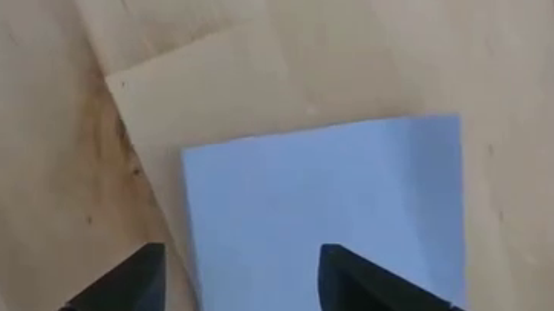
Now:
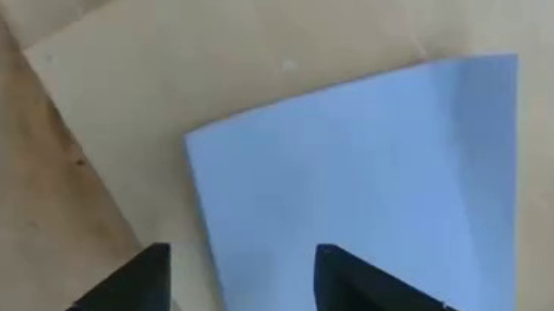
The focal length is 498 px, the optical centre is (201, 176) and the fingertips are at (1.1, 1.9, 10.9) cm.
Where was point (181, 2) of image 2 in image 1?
[230, 52]
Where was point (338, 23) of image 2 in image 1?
[349, 79]
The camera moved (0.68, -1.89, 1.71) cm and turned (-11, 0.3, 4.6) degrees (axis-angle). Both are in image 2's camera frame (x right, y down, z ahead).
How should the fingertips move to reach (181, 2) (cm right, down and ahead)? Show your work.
Same point in image 1: (230, 52)
Lens distortion: small
With the camera's turn undone = (230, 52) rotated by (11, -0.3, -4.6) degrees = (215, -58)
Disparity in y = -58 - 2 = -60 px
Pixels from centre = -58 - 176 = -234 px
Depth = (focal length * move down - pixels from centre * move ahead) / disparity = (498 * (-1.89) - (-234) * 1.71) / (-60) = (-941.22 - (-400.14)) / (-60) = -541.08 / (-60) = 9.0 cm
Right of the camera = (x - centre x) * depth / focal length = (181 - 201) * 9.0 / 498 = -0.4 cm
Down from the camera = (y - centre y) * depth / focal length = (2 - 176) * 9.0 / 498 = -3.1 cm
Offset = (right, down, depth) - fingertips = (-0.4, -3.1, 9.0) - (1.1, 1.9, 10.9) = (-1.5, -5.0, -1.9) cm
Would the fingertips close on that exact spot? no
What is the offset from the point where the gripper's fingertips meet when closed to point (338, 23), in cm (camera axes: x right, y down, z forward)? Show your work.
Same point in image 1: (349, 79)
Lens distortion: small
With the camera's turn undone = (349, 79) rotated by (11, -0.3, -4.6) degrees = (342, -38)
Disparity in y = -38 - 23 = -61 px
Pixels from centre = -38 - 176 = -214 px
Depth = (focal length * move down - pixels from centre * move ahead) / disparity = (498 * (-1.89) - (-214) * 1.71) / (-61) = (-941.22 - (-365.94)) / (-61) = -575.28 / (-61) = 9.4 cm
Right of the camera = (x - centre x) * depth / focal length = (338 - 201) * 9.4 / 498 = 2.6 cm
Down from the camera = (y - centre y) * depth / focal length = (23 - 176) * 9.4 / 498 = -2.9 cm
Offset = (right, down, depth) - fingertips = (2.6, -2.9, 9.4) - (1.1, 1.9, 10.9) = (1.5, -4.8, -1.5) cm
Would the fingertips close on that exact spot? no
